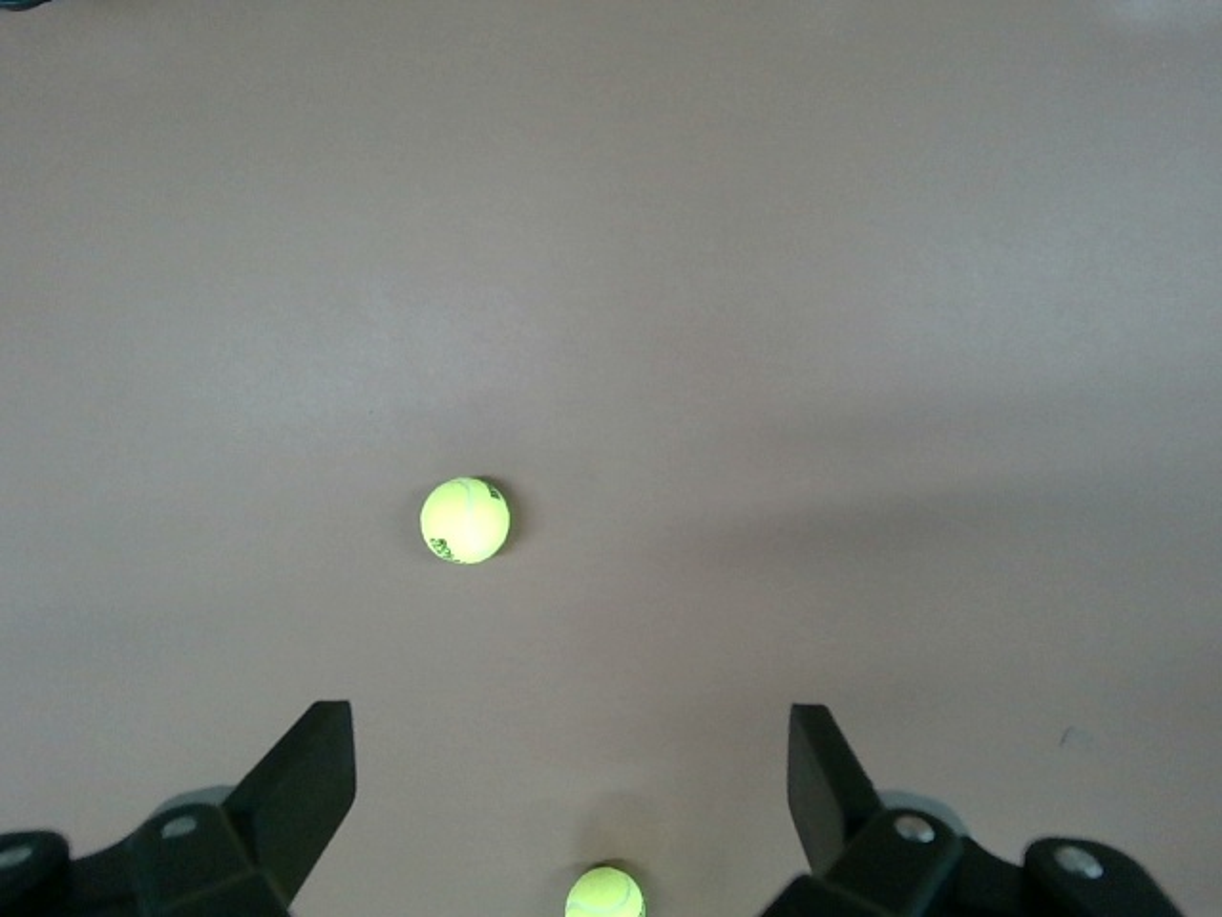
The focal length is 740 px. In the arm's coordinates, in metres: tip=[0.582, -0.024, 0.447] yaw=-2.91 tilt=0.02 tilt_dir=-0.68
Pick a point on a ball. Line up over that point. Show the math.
Ball: pixel (464, 514)
Where the gripper would land: (612, 502)
Offset right in the picture: about -0.114 m
Offset up in the picture: about -0.002 m
Picture right, in the arm's axes = (cos(yaw), sin(yaw)) = (cos(-2.91), sin(-2.91)) = (-0.973, -0.230)
Picture up, in the arm's axes = (-sin(yaw), cos(yaw)) = (0.230, -0.973)
Move = offset right * picture right + offset up * picture up = -0.114 * (-0.973, -0.230) + (-0.002) * (0.230, -0.973) = (0.110, 0.028) m
Goal = tip + move = (0.582, -0.024) + (0.110, 0.028) = (0.692, 0.004) m
Length of the move = sqrt(0.110^2 + 0.028^2) = 0.114 m
Lined up to begin with (within 0.02 m)? 0.114 >= 0.02, so no
